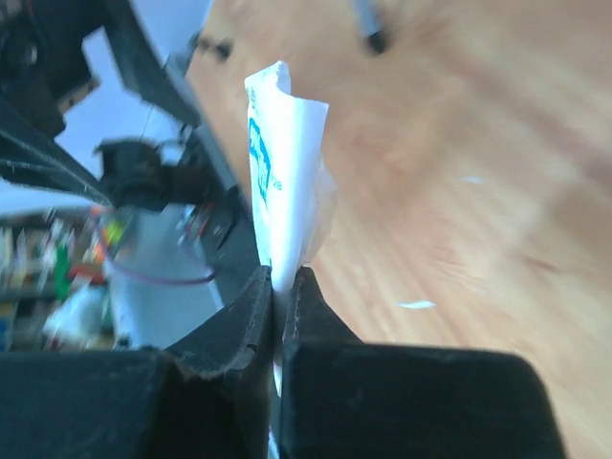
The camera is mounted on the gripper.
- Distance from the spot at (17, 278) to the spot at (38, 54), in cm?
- about 478.7 cm
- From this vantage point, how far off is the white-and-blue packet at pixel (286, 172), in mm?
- about 118 mm
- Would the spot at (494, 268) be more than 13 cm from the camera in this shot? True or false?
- true
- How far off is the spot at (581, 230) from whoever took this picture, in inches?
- about 9.6 in
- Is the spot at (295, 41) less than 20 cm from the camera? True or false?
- false
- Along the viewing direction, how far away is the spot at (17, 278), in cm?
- about 410.2 cm
